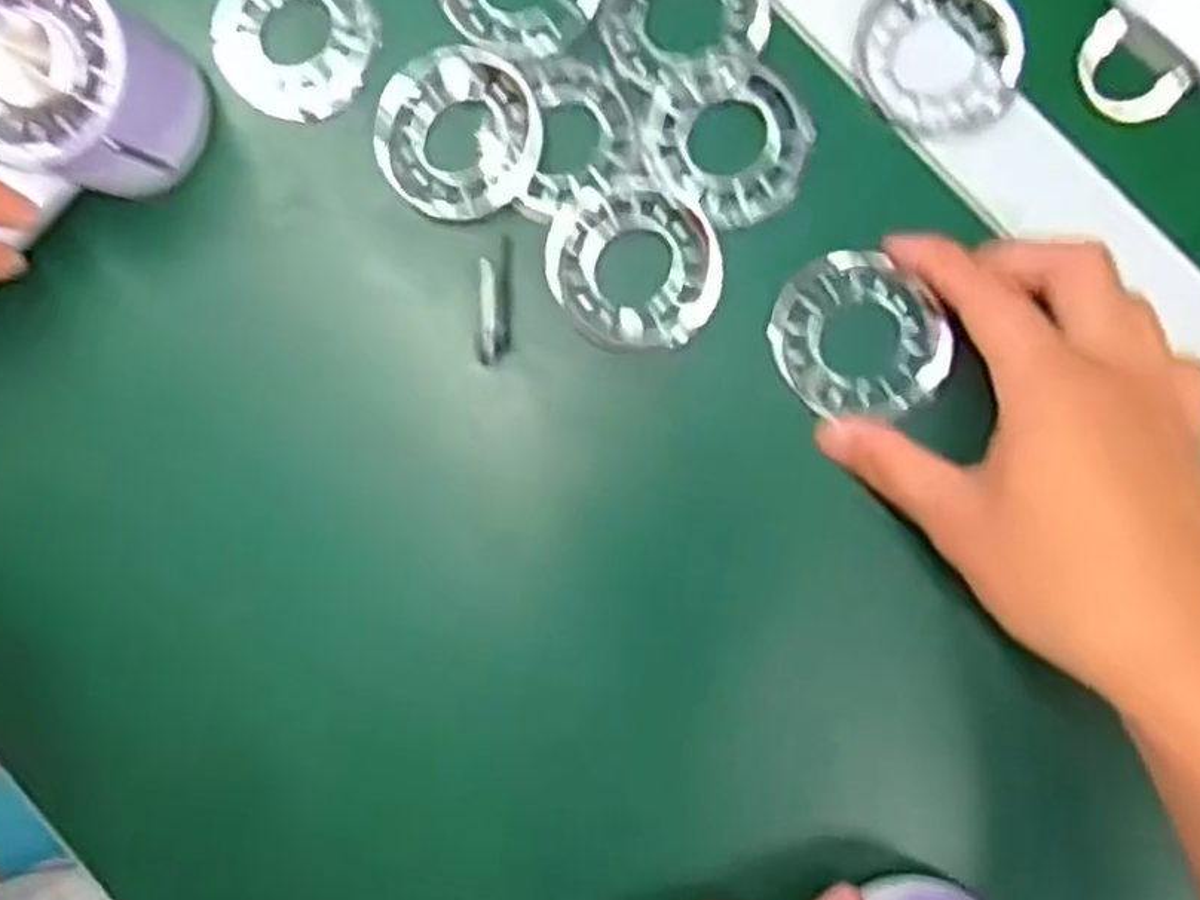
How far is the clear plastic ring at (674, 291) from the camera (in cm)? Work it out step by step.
Edge pixels: (543, 266), (723, 266)
True size ≈ 6.5 cm
Size in pixels = 723 - 543 = 180 px
Focal length ≈ 1040 px
Distance from the camera = focal length * true size / size in pixels = 1040 * 6.5 / 180 = 37.6 cm
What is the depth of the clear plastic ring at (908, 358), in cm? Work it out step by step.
Edge pixels: (766, 335), (955, 335)
True size ≈ 6.8 cm
Size in pixels = 955 - 766 = 189 px
Distance from the camera = focal length * true size / size in pixels = 1040 * 6.8 / 189 = 37.4 cm
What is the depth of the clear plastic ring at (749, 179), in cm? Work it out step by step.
Edge pixels: (640, 138), (814, 138)
True size ≈ 6.2 cm
Size in pixels = 814 - 640 = 174 px
Distance from the camera = focal length * true size / size in pixels = 1040 * 6.2 / 174 = 37.1 cm
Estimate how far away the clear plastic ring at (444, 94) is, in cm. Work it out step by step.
Edge pixels: (458, 44), (458, 223)
True size ≈ 6.5 cm
Size in pixels = 223 - 44 = 179 px
Distance from the camera = focal length * true size / size in pixels = 1040 * 6.5 / 179 = 37.8 cm
